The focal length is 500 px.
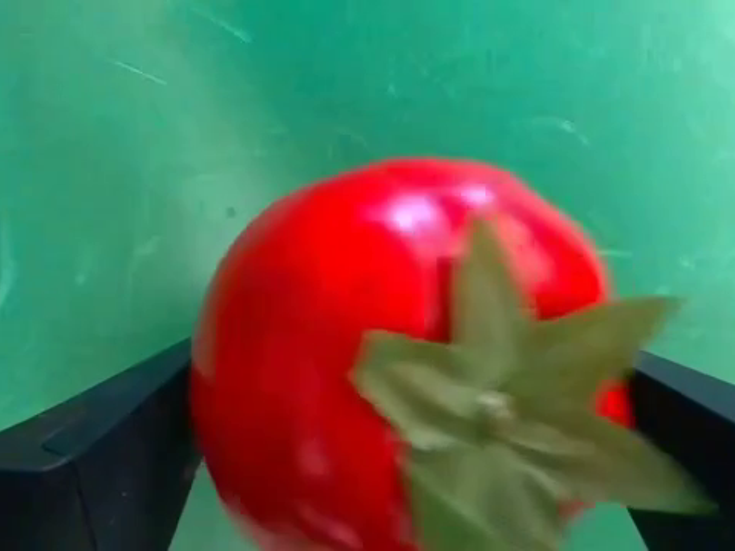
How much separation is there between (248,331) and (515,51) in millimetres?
107

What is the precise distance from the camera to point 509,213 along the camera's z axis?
0.078m

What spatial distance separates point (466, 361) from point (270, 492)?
3.4 cm

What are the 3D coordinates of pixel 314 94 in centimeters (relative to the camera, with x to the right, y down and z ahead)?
(-1.4, -4.7, 13.0)

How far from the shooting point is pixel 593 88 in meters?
0.134

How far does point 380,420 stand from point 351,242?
0.025 m

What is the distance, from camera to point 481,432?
6.8 cm

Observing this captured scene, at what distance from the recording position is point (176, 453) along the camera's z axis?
84mm

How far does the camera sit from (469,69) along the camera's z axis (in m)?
0.133

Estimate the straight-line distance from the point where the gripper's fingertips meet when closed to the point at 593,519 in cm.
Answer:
6.7

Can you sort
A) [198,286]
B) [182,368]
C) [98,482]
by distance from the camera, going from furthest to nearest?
[198,286], [182,368], [98,482]

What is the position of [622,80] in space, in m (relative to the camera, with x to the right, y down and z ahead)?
(0.069, -0.053, 0.134)

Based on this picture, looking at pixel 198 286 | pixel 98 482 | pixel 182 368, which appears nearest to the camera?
pixel 98 482

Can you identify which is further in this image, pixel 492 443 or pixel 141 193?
pixel 141 193

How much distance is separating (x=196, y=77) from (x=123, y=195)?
3.6cm

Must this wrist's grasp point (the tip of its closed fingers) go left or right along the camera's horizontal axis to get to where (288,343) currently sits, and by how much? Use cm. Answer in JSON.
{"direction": "left", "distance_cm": 2.0}

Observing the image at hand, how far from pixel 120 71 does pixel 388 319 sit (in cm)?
10.7

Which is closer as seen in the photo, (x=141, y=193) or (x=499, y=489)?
(x=499, y=489)

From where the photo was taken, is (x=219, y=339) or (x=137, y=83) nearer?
(x=219, y=339)

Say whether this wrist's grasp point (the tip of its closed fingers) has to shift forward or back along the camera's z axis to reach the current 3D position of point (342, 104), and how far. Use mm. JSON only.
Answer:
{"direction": "forward", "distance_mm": 21}

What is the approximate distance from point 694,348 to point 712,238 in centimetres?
3.0

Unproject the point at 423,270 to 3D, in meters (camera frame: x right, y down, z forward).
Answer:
(0.008, -0.001, 0.071)

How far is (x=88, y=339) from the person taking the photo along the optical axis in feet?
0.405

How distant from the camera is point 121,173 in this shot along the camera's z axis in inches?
4.98

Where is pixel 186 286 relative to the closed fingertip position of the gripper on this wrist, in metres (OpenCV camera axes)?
(-0.055, -0.016, 0.016)

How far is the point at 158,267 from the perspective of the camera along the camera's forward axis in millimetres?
125

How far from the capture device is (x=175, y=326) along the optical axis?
12.5 cm
